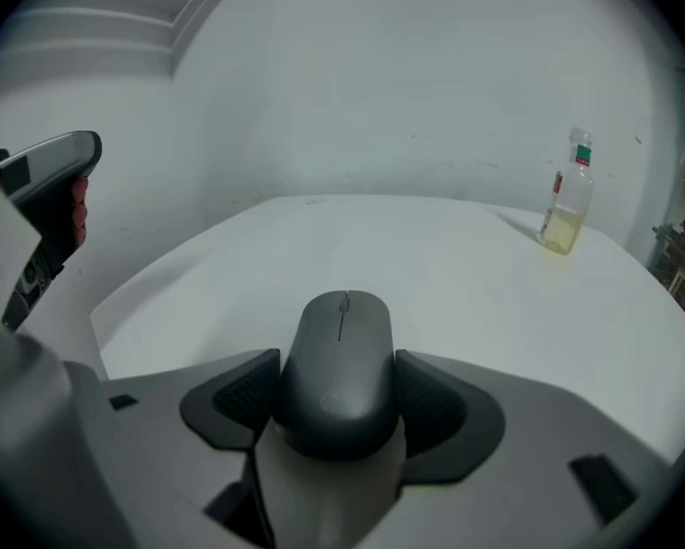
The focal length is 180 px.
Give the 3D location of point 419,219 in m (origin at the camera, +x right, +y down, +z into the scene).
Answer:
(0.149, -0.105, 0.321)

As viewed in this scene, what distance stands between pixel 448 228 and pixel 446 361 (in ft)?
0.915

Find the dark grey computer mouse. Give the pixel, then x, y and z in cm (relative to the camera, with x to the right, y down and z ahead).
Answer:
[340, 366], at (-0.1, 4.1, 7.6)

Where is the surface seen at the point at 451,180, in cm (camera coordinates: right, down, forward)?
(35.1, -29.6, 48.3)

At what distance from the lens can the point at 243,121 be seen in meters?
0.487

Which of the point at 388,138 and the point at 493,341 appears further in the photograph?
the point at 388,138

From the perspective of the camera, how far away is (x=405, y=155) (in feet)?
1.562

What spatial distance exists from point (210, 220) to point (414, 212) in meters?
0.958

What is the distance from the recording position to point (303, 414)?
0.063 m

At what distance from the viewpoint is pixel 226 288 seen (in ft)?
0.625

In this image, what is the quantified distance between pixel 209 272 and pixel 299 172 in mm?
511

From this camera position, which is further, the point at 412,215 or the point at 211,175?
the point at 211,175

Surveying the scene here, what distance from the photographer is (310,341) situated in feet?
0.296

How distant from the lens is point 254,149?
54.7cm

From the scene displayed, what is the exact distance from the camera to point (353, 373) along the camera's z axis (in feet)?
0.243

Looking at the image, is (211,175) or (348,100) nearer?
(348,100)

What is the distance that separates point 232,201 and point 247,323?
781 millimetres

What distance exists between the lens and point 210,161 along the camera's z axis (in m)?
0.595
